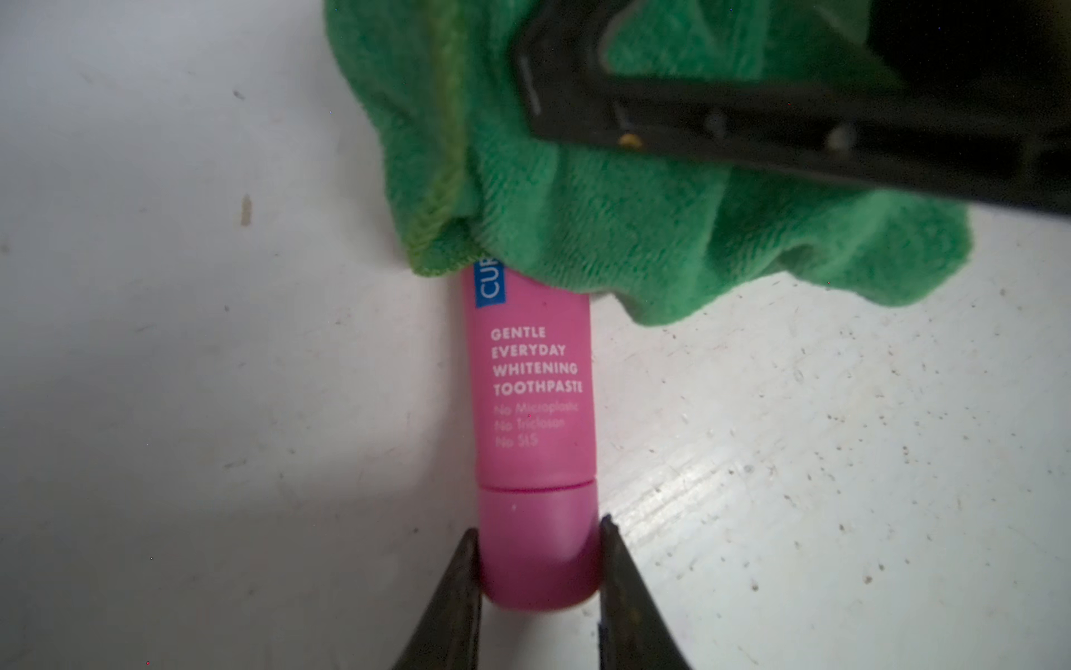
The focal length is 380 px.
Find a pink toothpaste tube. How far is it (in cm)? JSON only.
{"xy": [530, 322], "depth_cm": 8.5}
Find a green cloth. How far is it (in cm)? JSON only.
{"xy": [660, 231], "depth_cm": 6.4}
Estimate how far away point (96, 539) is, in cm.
8.4
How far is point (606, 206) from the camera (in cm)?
6.5
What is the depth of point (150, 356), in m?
0.09
